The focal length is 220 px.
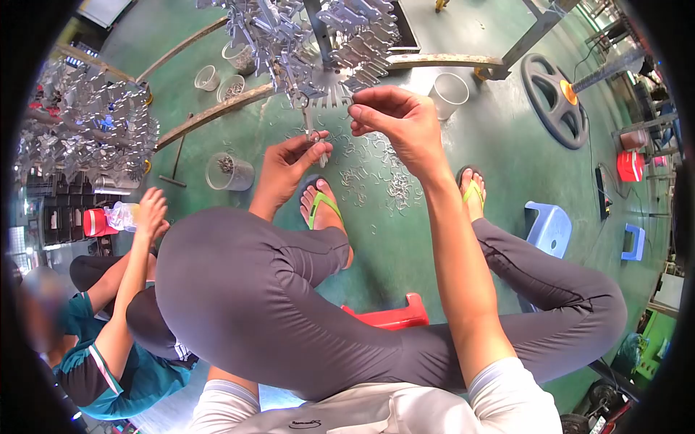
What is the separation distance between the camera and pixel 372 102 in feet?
0.802

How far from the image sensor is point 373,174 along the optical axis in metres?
0.635

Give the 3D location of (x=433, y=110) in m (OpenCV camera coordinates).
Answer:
(0.098, -0.124, 0.233)

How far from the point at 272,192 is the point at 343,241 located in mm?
244

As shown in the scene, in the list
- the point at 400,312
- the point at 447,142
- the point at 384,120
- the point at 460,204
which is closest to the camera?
the point at 384,120

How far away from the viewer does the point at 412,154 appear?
24.1cm

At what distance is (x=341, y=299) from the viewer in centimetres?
65.0

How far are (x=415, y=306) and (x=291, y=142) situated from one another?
1.691 ft

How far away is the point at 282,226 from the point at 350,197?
0.707ft

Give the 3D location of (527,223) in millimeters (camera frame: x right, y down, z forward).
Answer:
(626, 30, 609)

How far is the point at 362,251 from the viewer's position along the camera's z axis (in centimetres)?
64.2

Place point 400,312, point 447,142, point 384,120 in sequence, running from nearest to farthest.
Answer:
point 384,120, point 400,312, point 447,142

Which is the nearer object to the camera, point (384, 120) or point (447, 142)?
point (384, 120)

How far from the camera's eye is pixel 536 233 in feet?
1.624

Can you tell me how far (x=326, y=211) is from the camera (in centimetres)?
59.2

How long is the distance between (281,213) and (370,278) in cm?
32.5

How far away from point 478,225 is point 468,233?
0.307 meters

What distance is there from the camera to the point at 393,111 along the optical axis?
0.264 meters

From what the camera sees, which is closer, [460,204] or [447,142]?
[460,204]

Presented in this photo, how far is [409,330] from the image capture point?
0.393 meters

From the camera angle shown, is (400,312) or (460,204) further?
(400,312)

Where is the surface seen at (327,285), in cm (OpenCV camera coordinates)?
(-7.0, 21.4, 65.0)

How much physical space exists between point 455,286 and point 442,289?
0.099ft
